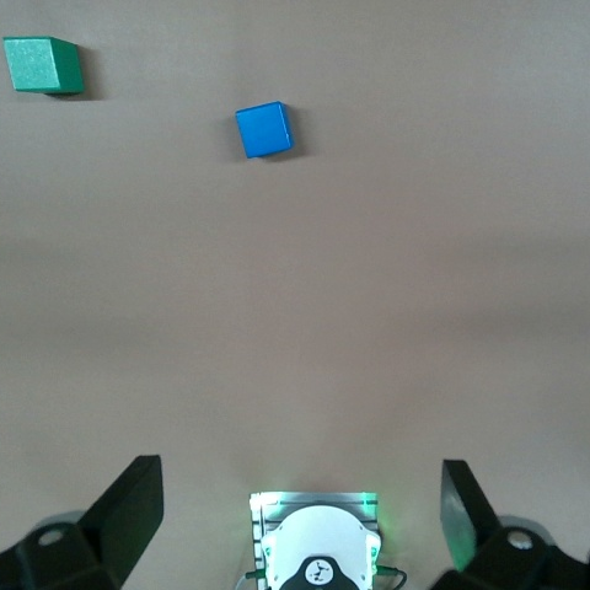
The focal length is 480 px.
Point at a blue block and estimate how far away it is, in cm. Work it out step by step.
Location: (266, 132)
Endpoints: (240, 136), (289, 123)
Span in pixels = √((289 - 240)² + (136 - 123)²) = 51 px
Actual span ≈ 5.4 cm
Distance = focal length × actual span / span in pixels = 480 × 5.4 / 51 = 50.8 cm
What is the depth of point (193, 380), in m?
0.658
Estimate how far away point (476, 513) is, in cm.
11.6
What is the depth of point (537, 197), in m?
0.580
